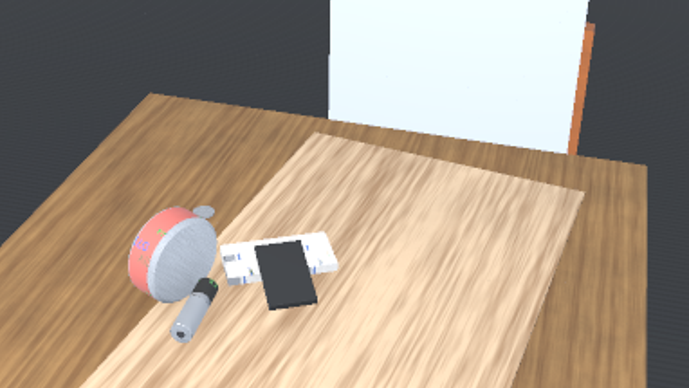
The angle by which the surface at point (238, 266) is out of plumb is 89 deg.
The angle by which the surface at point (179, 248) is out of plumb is 0 deg.
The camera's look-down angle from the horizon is 33 deg.
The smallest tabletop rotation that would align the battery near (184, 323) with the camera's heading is 12 deg.
